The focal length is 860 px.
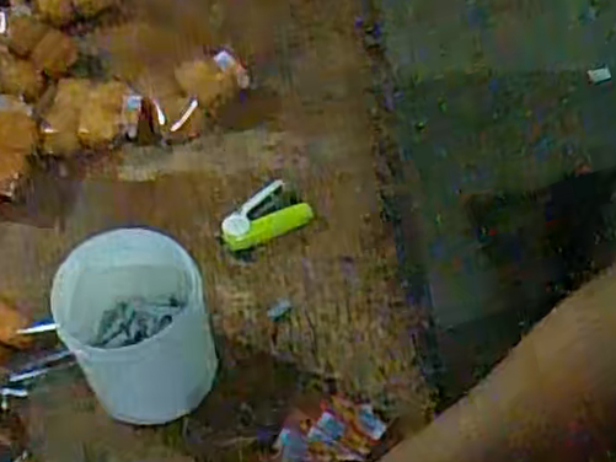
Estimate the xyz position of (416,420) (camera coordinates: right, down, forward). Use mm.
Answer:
(88, 155, 698)

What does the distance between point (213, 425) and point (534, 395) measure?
30.5cm

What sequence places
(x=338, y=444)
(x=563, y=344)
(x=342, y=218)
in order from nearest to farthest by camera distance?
(x=563, y=344)
(x=338, y=444)
(x=342, y=218)

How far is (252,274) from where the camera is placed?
797 mm

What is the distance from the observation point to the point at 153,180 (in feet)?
2.913

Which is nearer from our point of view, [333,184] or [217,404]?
[217,404]

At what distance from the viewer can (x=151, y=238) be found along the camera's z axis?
0.694 m

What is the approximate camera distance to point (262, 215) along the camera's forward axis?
82.2 cm

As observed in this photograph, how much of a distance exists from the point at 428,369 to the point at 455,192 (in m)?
0.171

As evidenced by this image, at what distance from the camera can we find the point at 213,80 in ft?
3.055

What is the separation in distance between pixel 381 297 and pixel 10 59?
1.765ft

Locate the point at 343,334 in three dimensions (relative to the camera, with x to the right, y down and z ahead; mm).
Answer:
(32, 93, 769)

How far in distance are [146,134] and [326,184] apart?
201 millimetres

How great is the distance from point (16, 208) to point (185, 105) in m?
0.204

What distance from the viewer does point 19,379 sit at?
2.376 feet

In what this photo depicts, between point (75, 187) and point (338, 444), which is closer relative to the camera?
point (338, 444)

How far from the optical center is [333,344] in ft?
2.498

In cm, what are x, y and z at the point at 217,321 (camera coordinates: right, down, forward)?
(-8.2, 8.1, 77.1)

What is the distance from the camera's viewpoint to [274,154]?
2.928ft

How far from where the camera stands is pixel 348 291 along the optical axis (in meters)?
0.793

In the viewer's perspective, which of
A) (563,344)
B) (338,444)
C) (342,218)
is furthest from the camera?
(342,218)

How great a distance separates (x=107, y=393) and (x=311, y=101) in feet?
1.288

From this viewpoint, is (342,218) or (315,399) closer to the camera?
(315,399)
